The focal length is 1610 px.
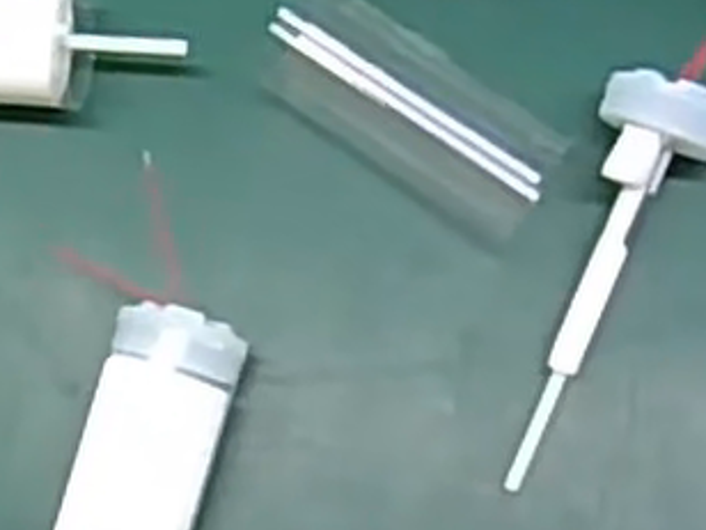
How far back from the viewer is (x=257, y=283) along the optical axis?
263mm

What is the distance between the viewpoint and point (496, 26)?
0.876 feet

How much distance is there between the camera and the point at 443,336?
0.847 ft

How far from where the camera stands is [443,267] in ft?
0.856

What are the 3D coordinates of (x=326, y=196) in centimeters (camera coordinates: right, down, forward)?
(-0.4, -1.1, 26.5)

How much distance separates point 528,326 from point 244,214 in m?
0.050

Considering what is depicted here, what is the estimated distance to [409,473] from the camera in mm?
254

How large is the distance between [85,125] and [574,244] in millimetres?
82

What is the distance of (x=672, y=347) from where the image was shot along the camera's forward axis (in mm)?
257

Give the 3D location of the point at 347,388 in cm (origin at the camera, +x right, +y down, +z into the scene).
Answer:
(-0.1, 2.0, 25.8)

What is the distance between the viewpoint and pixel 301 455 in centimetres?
25.6

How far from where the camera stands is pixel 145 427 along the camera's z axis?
0.796 ft

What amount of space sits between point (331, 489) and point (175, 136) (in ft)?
0.210

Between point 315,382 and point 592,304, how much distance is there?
0.045m

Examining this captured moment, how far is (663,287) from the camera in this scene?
25.9 centimetres

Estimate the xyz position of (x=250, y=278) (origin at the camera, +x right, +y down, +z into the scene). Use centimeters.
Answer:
(-1.7, 0.2, 26.3)

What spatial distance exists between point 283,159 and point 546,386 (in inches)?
2.23
